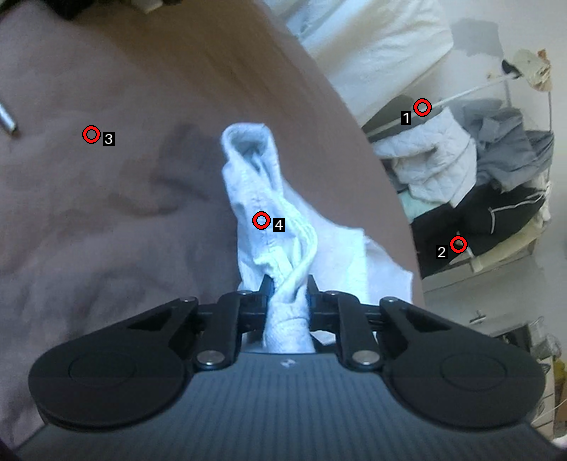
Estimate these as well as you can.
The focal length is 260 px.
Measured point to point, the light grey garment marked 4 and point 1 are 124.7 cm apart.
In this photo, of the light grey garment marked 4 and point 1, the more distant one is point 1.
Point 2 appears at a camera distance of 155.8 cm.
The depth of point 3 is 11.5 cm.
